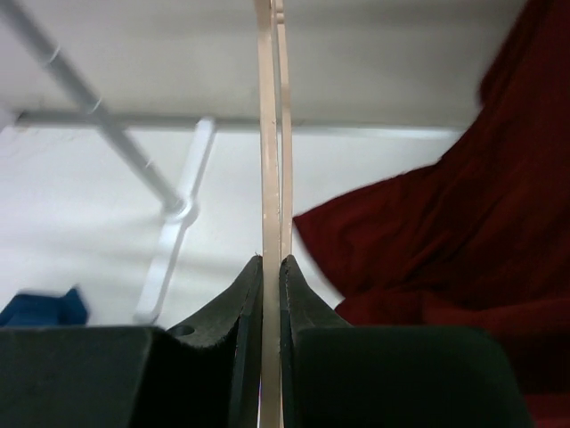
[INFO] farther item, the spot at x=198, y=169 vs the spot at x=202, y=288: The spot at x=198, y=169
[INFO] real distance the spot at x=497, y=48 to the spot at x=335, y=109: 0.256 metres
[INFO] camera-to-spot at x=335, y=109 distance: 0.630 metres
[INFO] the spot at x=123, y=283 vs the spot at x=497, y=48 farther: The spot at x=123, y=283
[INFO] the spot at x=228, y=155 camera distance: 0.643 metres
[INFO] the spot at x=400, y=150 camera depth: 0.590 metres
